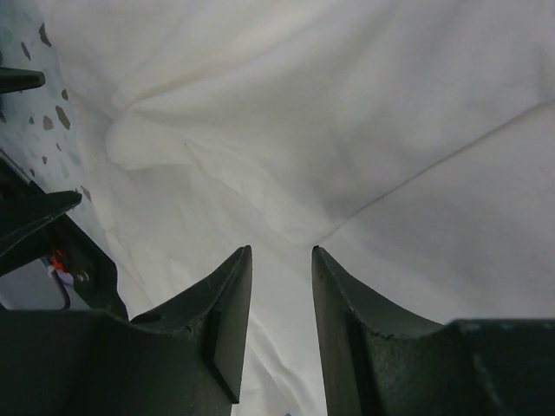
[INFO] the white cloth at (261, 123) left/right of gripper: left
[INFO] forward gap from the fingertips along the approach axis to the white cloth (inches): 2.6
